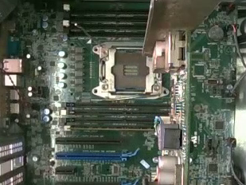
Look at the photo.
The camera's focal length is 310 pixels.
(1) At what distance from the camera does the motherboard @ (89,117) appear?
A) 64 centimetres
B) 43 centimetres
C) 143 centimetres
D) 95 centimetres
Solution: B)
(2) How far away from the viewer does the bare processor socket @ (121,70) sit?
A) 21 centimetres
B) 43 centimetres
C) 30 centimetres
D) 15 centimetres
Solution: B)
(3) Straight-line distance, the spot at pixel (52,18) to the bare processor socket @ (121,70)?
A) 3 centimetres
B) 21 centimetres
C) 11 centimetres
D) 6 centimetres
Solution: C)
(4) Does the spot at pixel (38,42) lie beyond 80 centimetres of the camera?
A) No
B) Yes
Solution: A)
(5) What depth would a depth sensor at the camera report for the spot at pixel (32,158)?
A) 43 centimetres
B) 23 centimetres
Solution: A)
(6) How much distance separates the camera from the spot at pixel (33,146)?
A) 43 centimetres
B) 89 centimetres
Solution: A)
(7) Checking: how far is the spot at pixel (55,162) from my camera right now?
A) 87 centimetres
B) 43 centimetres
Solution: B)
